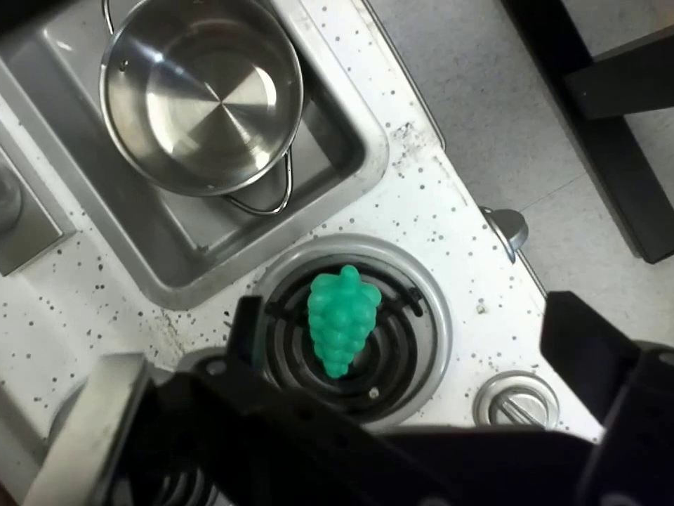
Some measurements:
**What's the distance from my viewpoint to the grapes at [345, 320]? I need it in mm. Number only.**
269

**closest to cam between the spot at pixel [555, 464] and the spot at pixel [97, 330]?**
spot at pixel [555, 464]

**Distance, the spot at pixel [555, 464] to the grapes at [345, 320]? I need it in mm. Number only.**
184

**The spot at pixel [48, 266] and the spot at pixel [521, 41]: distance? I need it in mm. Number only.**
782

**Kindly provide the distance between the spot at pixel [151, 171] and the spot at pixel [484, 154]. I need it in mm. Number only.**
660

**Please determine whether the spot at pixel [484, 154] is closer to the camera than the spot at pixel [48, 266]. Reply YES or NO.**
NO

